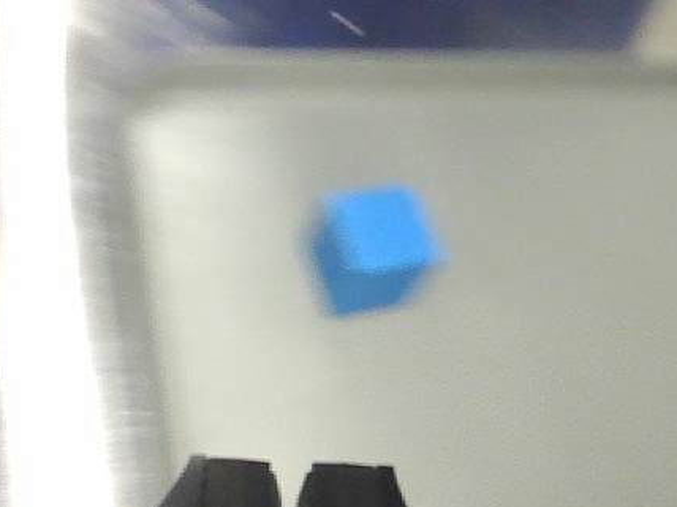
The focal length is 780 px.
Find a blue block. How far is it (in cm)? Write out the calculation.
Location: (375, 245)
Opposite edges: (357, 190), (394, 302)
Apparent size = sqrt((394 - 357)^2 + (302 - 190)^2) = 118 px
Real size: about 4.5 cm
Depth = focal length * real size / apparent size = 780 * 4.5 / 118 = 29.7 cm
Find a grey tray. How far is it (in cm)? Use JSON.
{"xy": [576, 401], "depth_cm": 30.9}
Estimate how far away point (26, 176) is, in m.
0.310
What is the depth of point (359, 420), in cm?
28.6
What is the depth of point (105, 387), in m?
0.274
